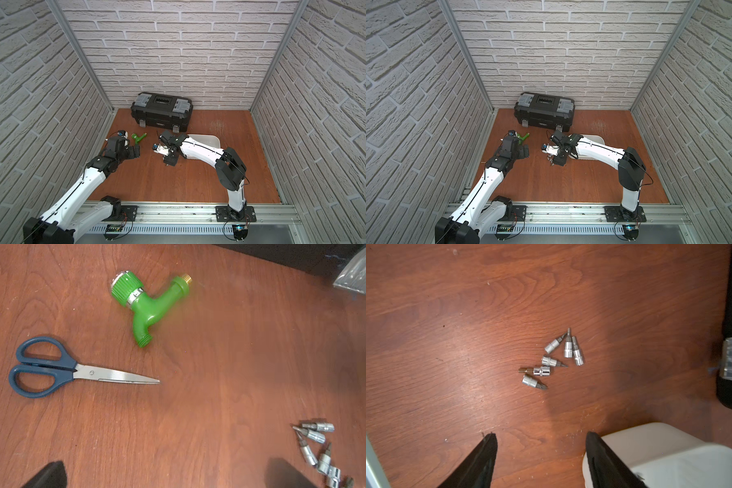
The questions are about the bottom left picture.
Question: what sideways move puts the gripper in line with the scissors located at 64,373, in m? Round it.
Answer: left 0.12 m

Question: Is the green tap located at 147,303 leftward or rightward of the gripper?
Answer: left

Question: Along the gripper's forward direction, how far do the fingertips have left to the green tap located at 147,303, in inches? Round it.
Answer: 8 in

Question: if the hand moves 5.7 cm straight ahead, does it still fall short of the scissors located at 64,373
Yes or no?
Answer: yes

